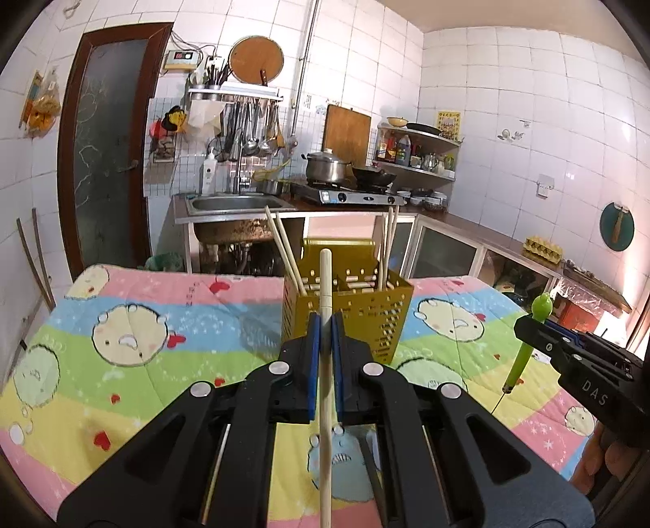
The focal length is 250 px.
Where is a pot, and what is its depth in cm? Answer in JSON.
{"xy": [326, 167], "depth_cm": 137.5}
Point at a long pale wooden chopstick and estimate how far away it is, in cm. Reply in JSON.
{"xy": [326, 397], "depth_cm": 9.8}
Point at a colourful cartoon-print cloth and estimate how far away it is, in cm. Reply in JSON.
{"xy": [129, 338], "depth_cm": 27.8}
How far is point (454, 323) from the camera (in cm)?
44.2
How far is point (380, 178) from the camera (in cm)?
156.4
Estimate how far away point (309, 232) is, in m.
1.30
